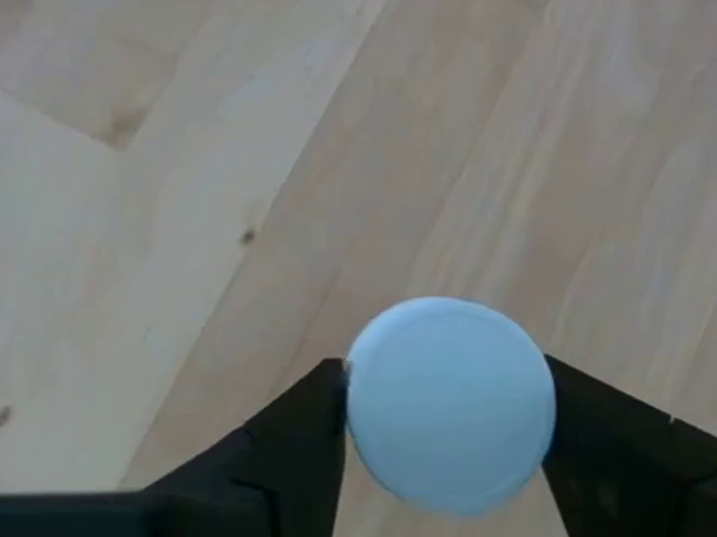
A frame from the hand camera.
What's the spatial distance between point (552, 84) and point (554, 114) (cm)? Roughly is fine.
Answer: about 1 cm
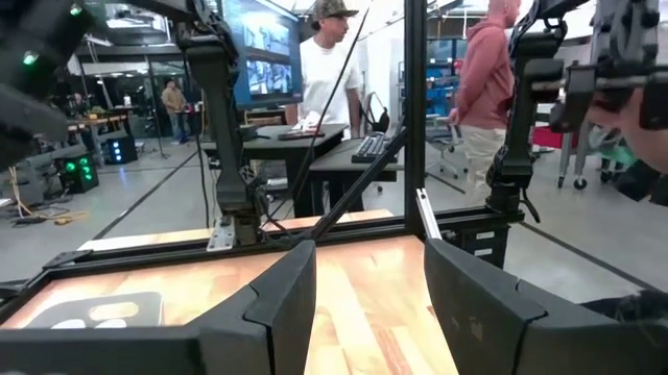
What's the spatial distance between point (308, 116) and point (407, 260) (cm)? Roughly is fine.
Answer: about 97 cm
